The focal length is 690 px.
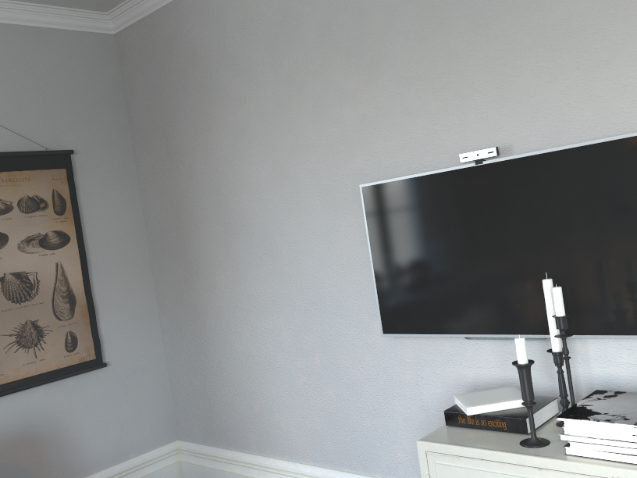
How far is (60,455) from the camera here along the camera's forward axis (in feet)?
11.0

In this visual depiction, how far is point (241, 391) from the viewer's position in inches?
136

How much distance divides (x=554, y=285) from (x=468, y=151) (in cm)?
55

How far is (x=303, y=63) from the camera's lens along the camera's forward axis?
291 centimetres

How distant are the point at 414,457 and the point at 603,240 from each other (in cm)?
118

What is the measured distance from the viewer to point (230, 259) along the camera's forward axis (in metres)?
3.38

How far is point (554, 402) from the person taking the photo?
216 cm

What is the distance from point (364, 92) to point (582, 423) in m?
1.48

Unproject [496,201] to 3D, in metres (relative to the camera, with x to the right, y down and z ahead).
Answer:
(0.60, -0.12, 2.36)

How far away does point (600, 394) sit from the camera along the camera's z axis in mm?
1985

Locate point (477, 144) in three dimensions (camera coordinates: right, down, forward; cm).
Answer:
(55, -33, 243)

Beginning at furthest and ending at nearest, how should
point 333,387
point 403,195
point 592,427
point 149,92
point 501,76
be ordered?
point 149,92
point 333,387
point 403,195
point 501,76
point 592,427

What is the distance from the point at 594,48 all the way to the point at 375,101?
83cm

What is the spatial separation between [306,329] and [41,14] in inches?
82.1

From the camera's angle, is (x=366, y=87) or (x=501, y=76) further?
(x=366, y=87)

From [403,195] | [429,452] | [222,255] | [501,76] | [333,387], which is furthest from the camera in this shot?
[222,255]

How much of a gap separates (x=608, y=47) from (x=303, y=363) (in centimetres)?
179

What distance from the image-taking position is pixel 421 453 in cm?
210

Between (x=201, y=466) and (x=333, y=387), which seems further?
(x=201, y=466)

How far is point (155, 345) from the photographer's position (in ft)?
12.5

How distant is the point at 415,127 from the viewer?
102 inches

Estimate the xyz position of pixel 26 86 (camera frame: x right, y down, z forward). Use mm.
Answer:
(-1459, -764, 3412)

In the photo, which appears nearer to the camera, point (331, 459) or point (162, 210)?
point (331, 459)
